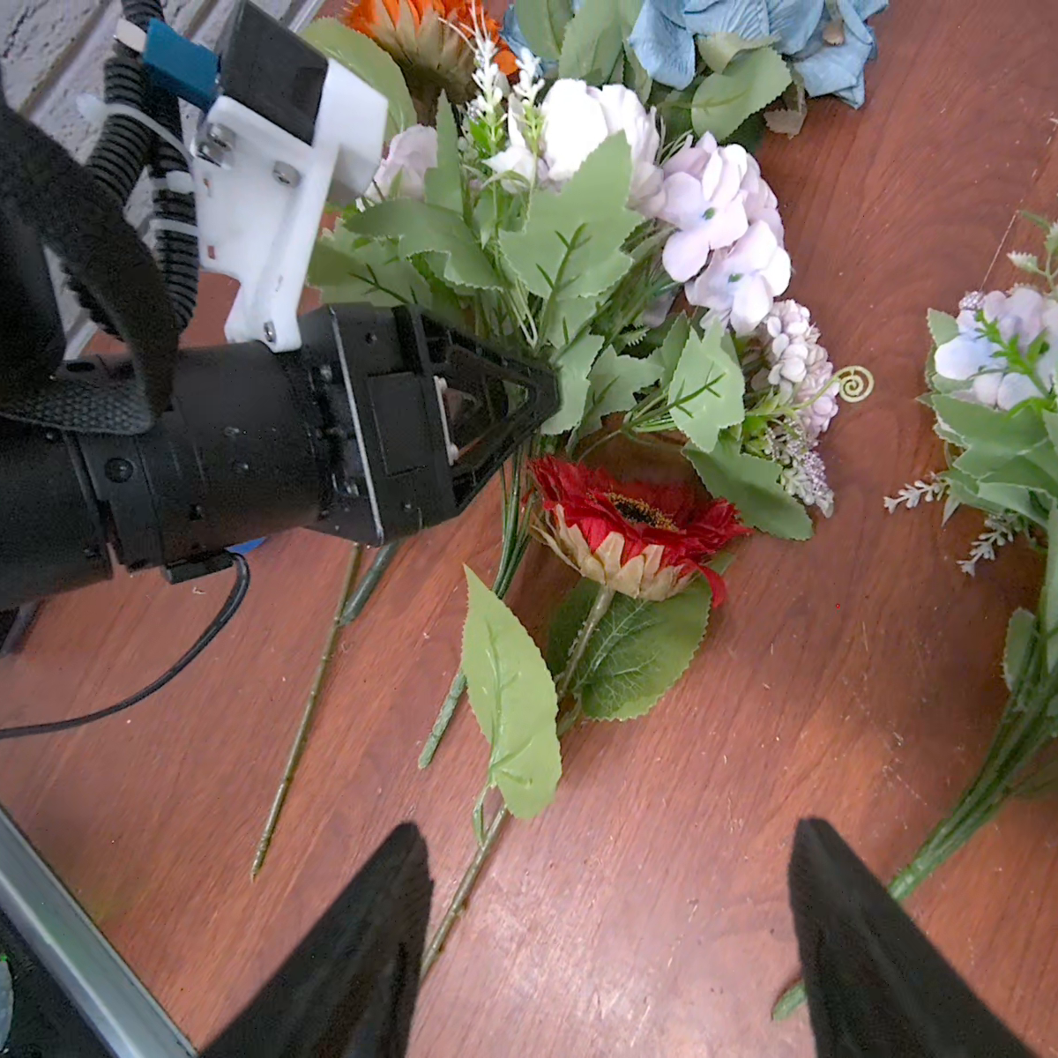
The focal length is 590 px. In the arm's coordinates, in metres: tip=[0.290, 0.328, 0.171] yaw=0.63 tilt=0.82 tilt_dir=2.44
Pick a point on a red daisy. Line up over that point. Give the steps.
Red daisy: pixel (634, 534)
Where the gripper would land: (698, 776)
Offset right in the picture ≈ -0.011 m
Offset up in the picture ≈ 0.078 m
Picture right, in the arm's axes = (cos(yaw), sin(yaw)) = (cos(0.63), sin(0.63)) = (0.808, 0.589)
Picture up, in the arm's axes = (-sin(yaw), cos(yaw)) = (-0.589, 0.808)
Move = offset right * picture right + offset up * picture up = -0.011 * (0.808, 0.589) + 0.078 * (-0.589, 0.808) = (-0.055, 0.057) m
New position = tip + move = (0.290, 0.328) + (-0.055, 0.057) = (0.235, 0.385) m
Distance to move = sqrt((-0.055)^2 + 0.057^2) = 0.079 m
Lined up to begin with (within 0.02 m)? 0.079 >= 0.02, so no
